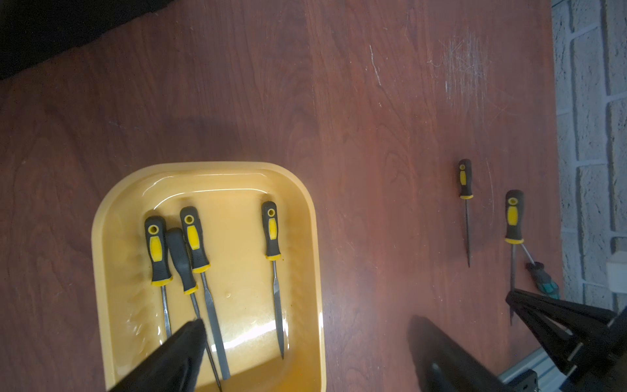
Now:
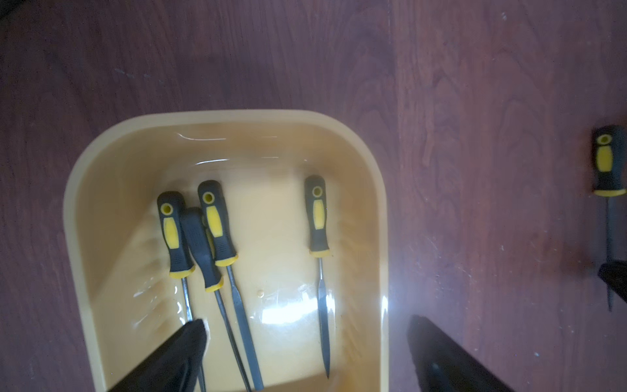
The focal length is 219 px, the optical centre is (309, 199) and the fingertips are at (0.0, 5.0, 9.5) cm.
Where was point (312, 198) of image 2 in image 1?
[267, 217]
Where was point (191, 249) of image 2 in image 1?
[173, 261]
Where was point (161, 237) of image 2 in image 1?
[145, 253]
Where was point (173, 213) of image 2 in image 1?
[158, 233]
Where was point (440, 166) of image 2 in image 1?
[351, 194]
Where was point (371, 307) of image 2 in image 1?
[313, 297]
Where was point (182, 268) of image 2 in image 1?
[164, 277]
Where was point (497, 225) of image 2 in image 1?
[390, 232]
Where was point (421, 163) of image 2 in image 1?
[339, 192]
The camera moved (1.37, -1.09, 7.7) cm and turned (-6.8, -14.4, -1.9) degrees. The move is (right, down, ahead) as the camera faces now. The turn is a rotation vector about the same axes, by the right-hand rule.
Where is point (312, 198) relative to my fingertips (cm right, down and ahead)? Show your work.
Match in image 1: (267, 217)
Lens distortion: small
Corrected for the turn = (267, 217) rotated by (6.8, 14.4, 1.9) degrees = (323, 190)
Shift in x = 323 − 312 = 11 px
Pixels from centre = 323 − 309 = 14 px
Depth = (focal length × move right − pixels from centre × move ahead) ÷ shift = (219 × 1.37 − 14 × 7.7) ÷ 11 = (300.03 − 107.8) ÷ 11 = 192.23 ÷ 11 = 17.5 cm
Right of the camera = (x − centre x) × depth ÷ focal length = (312 − 309) × 17.5 ÷ 219 = 0.2 cm
Down from the camera = (y − centre y) × depth ÷ focal length = (198 − 199) × 17.5 ÷ 219 = -0.1 cm
From the fingertips = (right, down, depth) − fingertips = (0.2, -0.1, 17.5) − (0.0, 5.0, 9.5) = (0.2, -5.1, 8.0) cm
If I closed now, would that point be between the fingertips? no
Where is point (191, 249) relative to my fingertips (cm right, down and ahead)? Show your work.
Match in image 1: (173, 261)
Lens distortion: small
Corrected for the turn = (173, 261) rotated by (6.8, 14.4, 1.9) degrees = (241, 225)
Shift in x = 241 − 191 = 50 px
Pixels from centre = 241 − 309 = -68 px
Depth = (focal length × move right − pixels from centre × move ahead) ÷ shift = (219 × 1.37 − (-68) × 7.7) ÷ 50 = (300.03 − (-523.6)) ÷ 50 = 823.63 ÷ 50 = 16.5 cm
Right of the camera ≈ -8.8 cm
Down from the camera ≈ 3.5 cm
From the fingertips = (right, down, depth) − fingertips = (-8.8, 3.5, 16.5) − (0.0, 5.0, 9.5) = (-8.8, -1.5, 7.0) cm
If I closed now, would that point be between the fingertips? no
